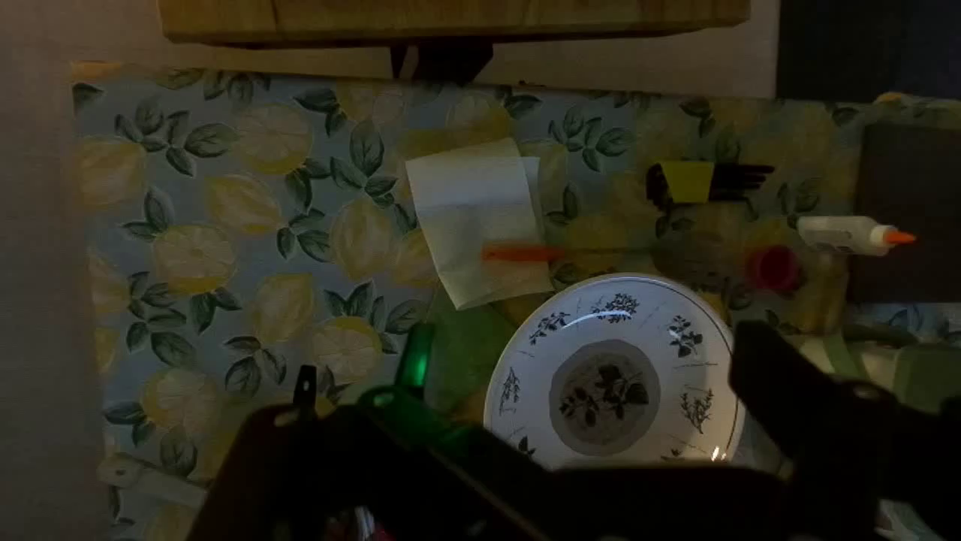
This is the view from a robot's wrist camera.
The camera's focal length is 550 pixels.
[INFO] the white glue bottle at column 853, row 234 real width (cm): 4.5
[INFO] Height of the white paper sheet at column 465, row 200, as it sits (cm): 1.7
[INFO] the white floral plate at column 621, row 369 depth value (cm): 69.1
